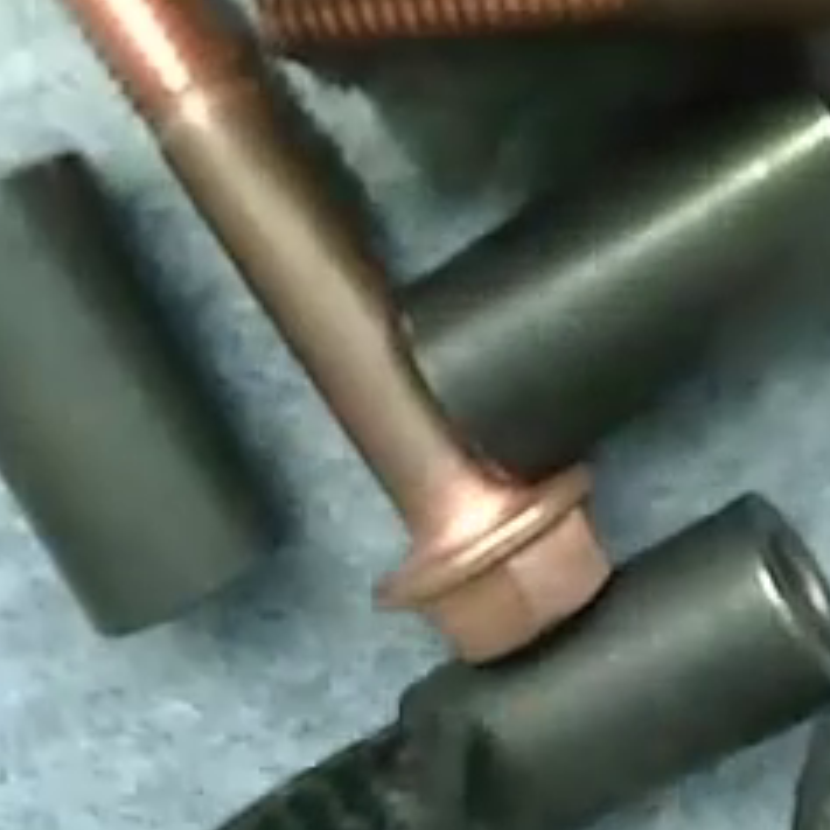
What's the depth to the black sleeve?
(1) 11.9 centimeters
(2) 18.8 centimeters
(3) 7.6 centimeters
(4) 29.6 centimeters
1
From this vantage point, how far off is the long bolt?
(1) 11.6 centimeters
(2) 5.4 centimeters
1
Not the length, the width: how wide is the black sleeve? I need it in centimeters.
1.5 centimeters
